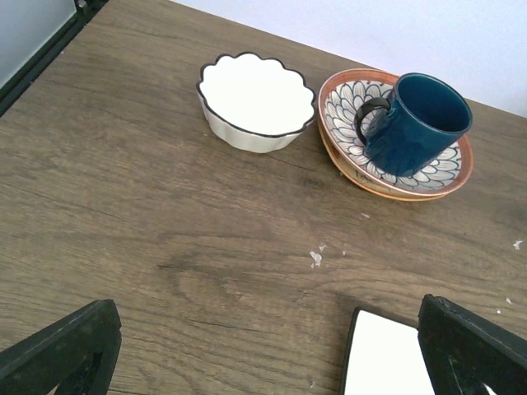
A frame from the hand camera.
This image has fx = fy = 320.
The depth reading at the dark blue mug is 12 inches.
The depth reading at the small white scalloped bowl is 16 inches.
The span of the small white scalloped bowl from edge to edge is 5 inches.
